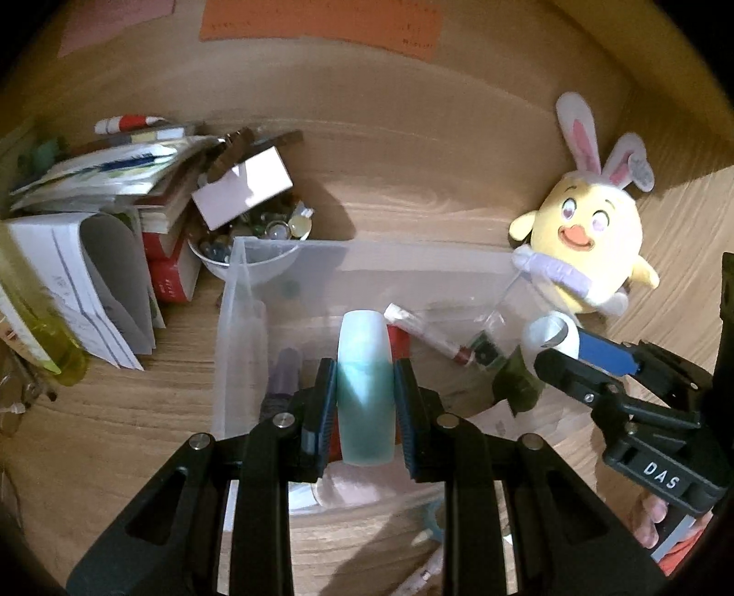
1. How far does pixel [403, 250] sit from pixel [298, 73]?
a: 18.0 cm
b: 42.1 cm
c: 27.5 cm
a: 18.0 cm
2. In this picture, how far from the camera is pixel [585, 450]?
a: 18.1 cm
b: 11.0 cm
a: 18.1 cm
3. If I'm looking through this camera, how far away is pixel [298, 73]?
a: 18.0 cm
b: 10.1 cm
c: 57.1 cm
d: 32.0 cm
a: 18.0 cm
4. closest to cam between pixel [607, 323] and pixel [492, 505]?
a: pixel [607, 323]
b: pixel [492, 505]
b: pixel [492, 505]
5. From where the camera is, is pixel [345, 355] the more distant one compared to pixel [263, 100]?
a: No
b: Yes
a: No
